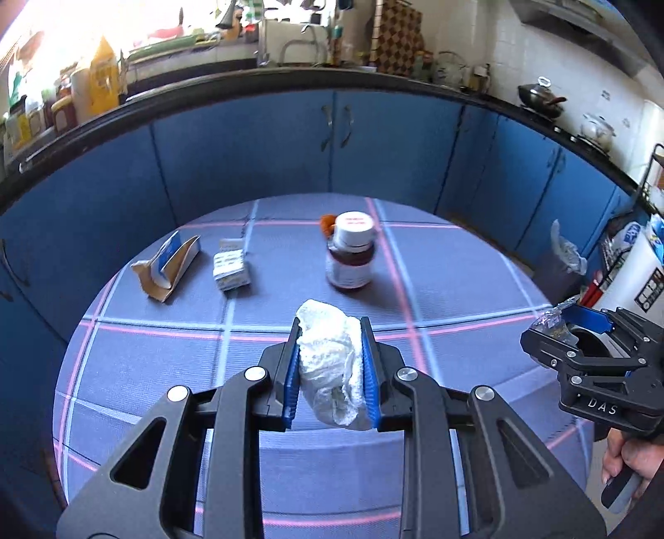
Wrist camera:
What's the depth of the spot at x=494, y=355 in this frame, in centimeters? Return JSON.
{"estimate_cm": 19.7}
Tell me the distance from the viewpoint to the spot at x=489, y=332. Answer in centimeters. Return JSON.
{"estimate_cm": 21.5}
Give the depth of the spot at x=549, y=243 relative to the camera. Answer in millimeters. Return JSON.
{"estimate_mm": 1038}
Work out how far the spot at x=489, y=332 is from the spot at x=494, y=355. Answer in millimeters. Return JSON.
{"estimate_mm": 26}
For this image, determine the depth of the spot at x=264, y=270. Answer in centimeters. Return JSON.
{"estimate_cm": 25.8}
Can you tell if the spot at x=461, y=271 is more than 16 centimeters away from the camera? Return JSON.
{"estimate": true}
